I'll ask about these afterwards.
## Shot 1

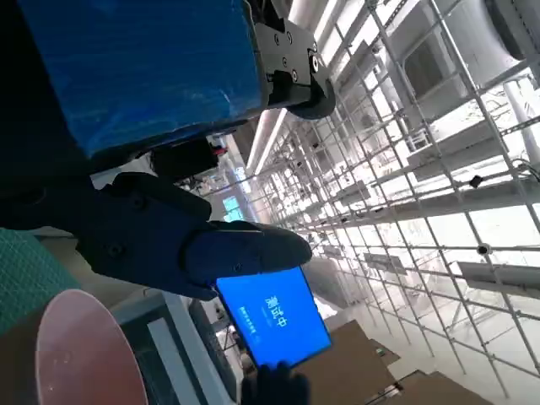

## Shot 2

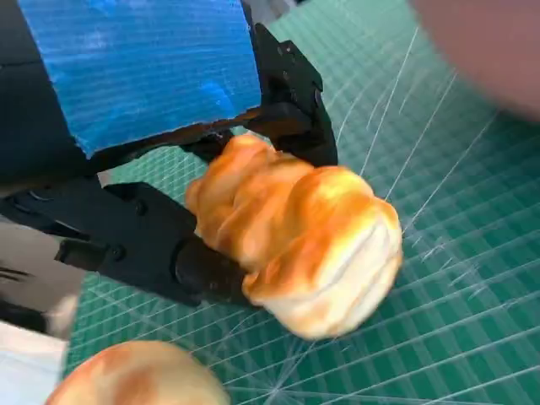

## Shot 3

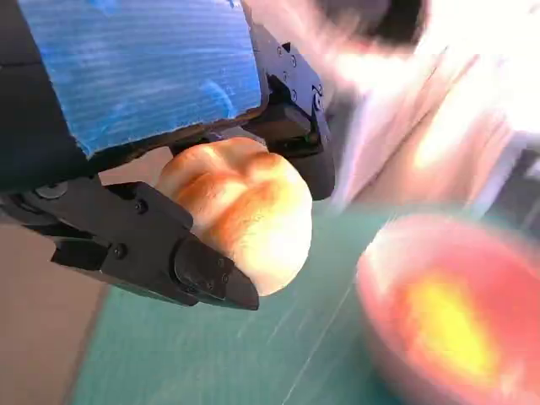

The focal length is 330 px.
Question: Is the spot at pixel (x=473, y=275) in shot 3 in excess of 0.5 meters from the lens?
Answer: no

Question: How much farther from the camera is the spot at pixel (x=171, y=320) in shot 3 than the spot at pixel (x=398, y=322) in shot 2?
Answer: 0.2 meters

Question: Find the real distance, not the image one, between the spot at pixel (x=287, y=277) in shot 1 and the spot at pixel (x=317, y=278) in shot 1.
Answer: around 5.3 meters

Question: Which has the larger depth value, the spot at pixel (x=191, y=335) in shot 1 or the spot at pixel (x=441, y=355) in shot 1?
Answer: the spot at pixel (x=441, y=355) in shot 1

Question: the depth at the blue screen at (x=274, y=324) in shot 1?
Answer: around 1.2 meters

